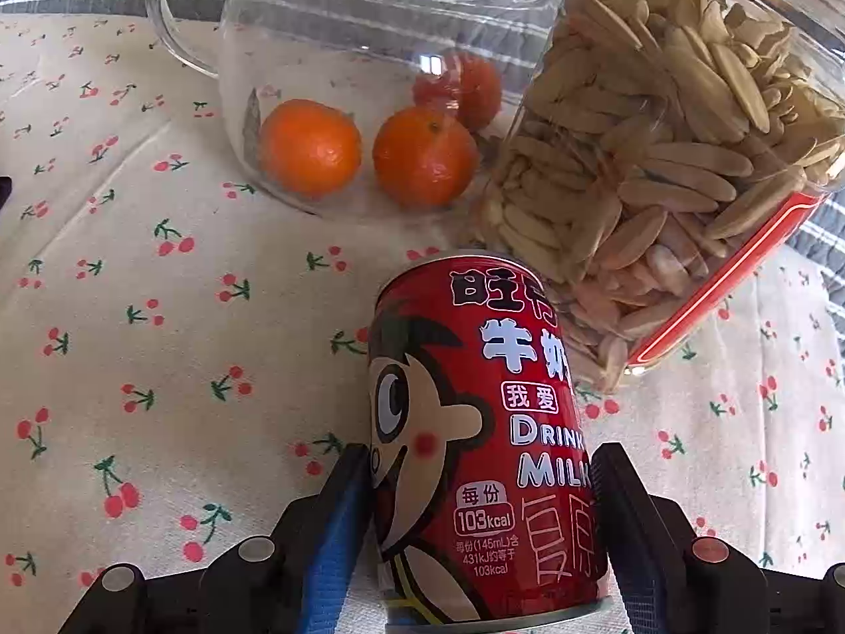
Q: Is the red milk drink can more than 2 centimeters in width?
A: yes
